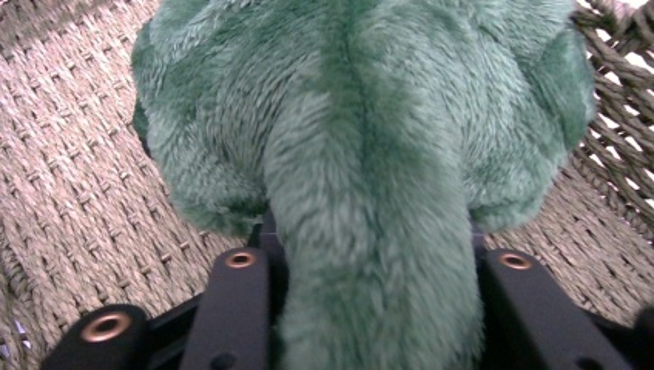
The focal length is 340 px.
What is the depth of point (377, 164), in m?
0.071
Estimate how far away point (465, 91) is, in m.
0.086
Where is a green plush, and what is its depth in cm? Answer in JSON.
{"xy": [384, 116], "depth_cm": 7.4}
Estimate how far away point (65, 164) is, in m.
0.177
